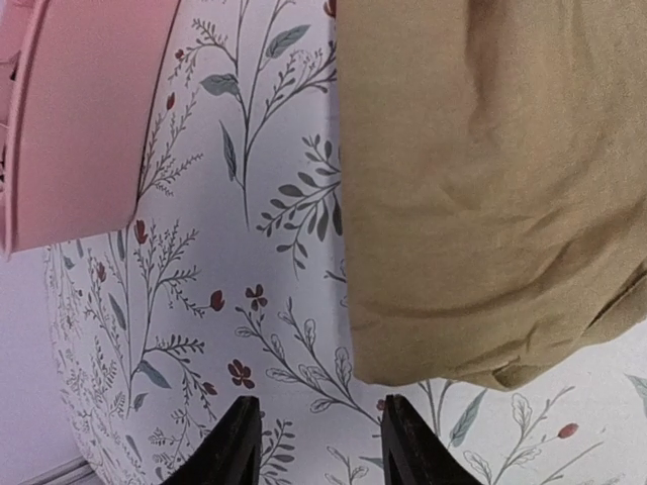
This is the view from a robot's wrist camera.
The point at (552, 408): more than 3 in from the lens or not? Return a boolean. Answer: true
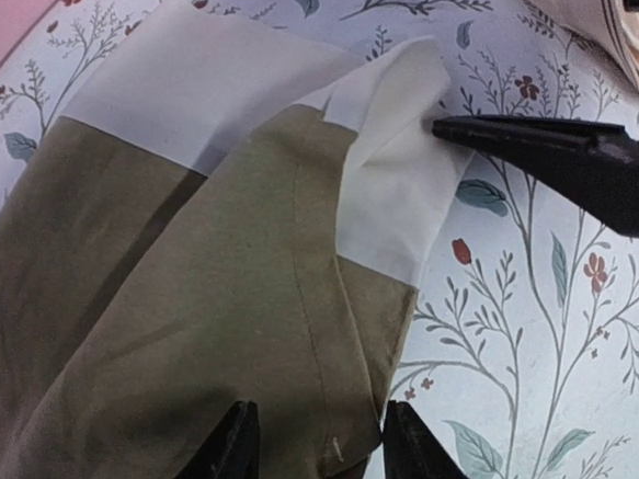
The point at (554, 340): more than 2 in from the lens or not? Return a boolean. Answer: true
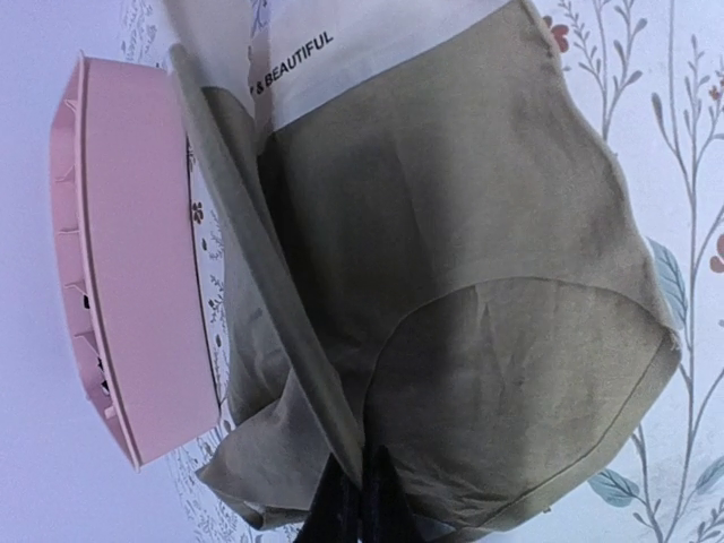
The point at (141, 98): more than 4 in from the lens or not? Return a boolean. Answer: true
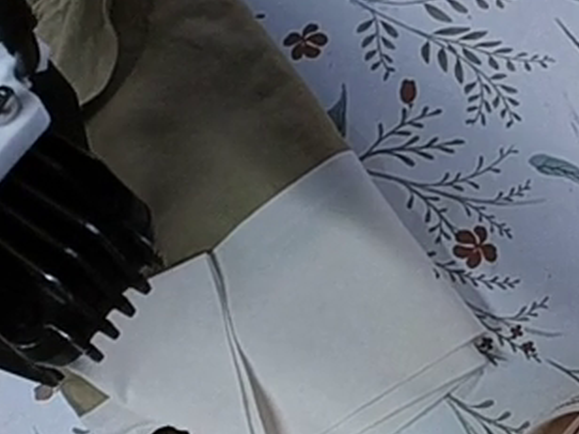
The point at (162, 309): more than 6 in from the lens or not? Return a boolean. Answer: true
